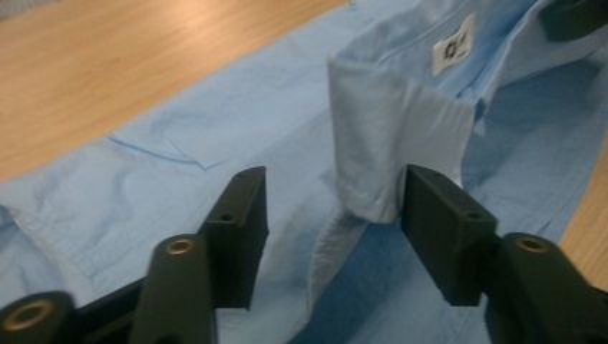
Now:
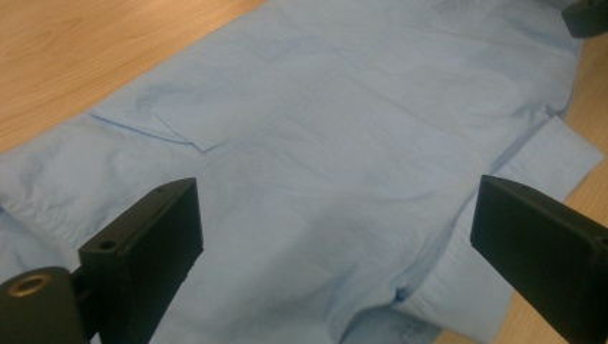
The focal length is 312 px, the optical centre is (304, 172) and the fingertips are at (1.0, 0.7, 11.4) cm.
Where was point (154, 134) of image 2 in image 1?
[162, 154]
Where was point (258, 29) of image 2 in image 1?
[271, 59]
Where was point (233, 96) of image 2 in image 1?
[240, 120]
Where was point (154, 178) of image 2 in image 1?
[156, 194]
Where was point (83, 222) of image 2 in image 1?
[84, 237]
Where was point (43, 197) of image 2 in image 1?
[52, 211]
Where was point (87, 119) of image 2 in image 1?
[105, 142]
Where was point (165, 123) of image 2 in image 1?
[174, 145]
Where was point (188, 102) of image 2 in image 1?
[198, 125]
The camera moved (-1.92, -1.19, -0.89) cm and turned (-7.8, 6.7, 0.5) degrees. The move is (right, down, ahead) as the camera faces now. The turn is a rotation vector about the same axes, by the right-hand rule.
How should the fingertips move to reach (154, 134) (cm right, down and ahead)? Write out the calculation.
In image 1: (162, 154)
Lens distortion: small
With the camera's turn undone = (162, 154) rotated by (7.8, -6.7, -0.5) degrees = (112, 110)
Disparity in x = 112 − 154 = -42 px
Pixels from centre = 112 − 304 = -192 px
Depth = (focal length × move right − pixels from centre × move ahead) ÷ disparity = (312 × (-1.92) − (-192) × (-0.89)) ÷ (-42) = (-599.04 − 170.88) ÷ (-42) = -769.92 ÷ (-42) = 18.3 cm
Right of the camera = (x − centre x) × depth ÷ focal length = (154 − 304) × 18.3 ÷ 312 = -8.8 cm
Down from the camera = (y − centre y) × depth ÷ focal length = (134 − 172) × 18.3 ÷ 312 = -2.2 cm
From the fingertips = (right, down, depth) − fingertips = (-8.8, -2.2, 18.3) − (1.0, 0.7, 11.4) = (-9.8, -2.9, 6.9) cm
Between the fingers? no
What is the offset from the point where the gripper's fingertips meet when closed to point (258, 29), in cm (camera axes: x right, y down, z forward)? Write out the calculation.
In image 1: (271, 59)
Lens distortion: small
With the camera's turn undone = (271, 59) rotated by (7.8, -6.7, -0.5) degrees = (229, 6)
Disparity in x = 229 − 258 = -29 px
Pixels from centre = 229 − 304 = -75 px
Depth = (focal length × move right − pixels from centre × move ahead) ÷ disparity = (312 × (-1.92) − (-75) × (-0.89)) ÷ (-29) = (-599.04 − 66.75) ÷ (-29) = -665.79 ÷ (-29) = 23.0 cm
Right of the camera = (x − centre x) × depth ÷ focal length = (258 − 304) × 23.0 ÷ 312 = -3.4 cm
Down from the camera = (y − centre y) × depth ÷ focal length = (29 − 172) × 23.0 ÷ 312 = -10.5 cm
From the fingertips = (right, down, depth) − fingertips = (-3.4, -10.5, 23.0) − (1.0, 0.7, 11.4) = (-4.4, -11.2, 11.6) cm
Between the fingers? no
